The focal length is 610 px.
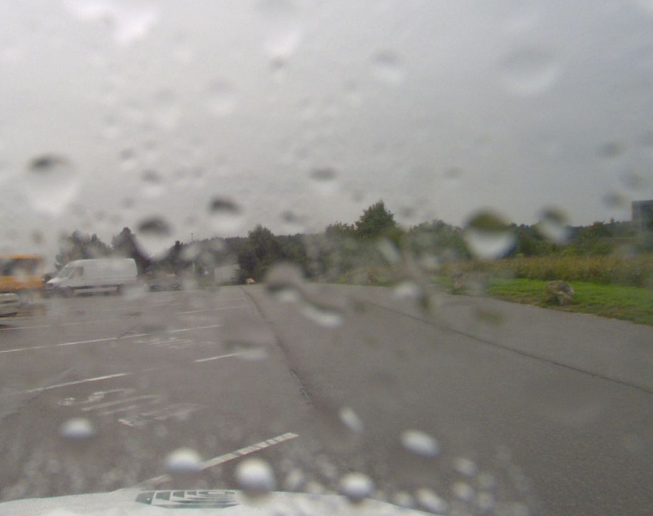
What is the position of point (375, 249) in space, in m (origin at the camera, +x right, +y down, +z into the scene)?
(4.52, -0.93, 70.21)

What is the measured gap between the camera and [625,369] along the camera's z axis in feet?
26.6

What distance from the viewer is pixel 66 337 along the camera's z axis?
11793 millimetres

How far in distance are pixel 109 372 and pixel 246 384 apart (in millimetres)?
2212

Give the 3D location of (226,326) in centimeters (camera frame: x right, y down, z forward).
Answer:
(-238, 157, 1386)

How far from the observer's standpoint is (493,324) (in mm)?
12749

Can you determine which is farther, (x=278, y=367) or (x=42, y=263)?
(x=42, y=263)

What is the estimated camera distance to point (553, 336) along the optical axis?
10840 millimetres

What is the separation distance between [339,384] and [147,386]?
2291 mm

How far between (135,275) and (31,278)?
56.3ft

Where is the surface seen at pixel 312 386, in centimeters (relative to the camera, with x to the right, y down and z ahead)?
(-23, 147, 723)

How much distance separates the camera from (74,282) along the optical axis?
38137 mm

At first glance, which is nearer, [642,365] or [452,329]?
[642,365]

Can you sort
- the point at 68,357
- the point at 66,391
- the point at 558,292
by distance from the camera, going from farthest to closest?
1. the point at 558,292
2. the point at 68,357
3. the point at 66,391

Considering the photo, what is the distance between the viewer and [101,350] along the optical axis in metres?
10.1

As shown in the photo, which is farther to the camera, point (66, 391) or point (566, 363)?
point (566, 363)

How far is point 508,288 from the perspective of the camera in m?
19.6

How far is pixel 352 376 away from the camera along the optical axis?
7735 millimetres

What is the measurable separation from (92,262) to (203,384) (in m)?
35.4

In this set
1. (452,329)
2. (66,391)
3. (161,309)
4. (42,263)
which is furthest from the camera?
(42,263)

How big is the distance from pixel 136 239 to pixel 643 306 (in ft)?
137

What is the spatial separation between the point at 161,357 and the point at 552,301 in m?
10.2

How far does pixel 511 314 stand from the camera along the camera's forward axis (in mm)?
14299
